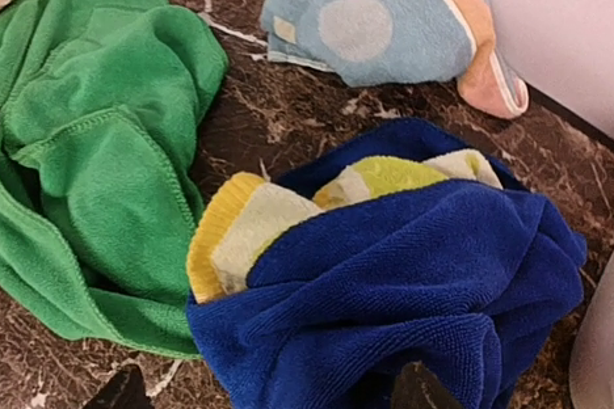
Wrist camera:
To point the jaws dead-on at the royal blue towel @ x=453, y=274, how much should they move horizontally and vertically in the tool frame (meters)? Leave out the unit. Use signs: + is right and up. [0.069, -0.020]
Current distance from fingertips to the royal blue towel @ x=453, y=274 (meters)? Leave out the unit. 0.096
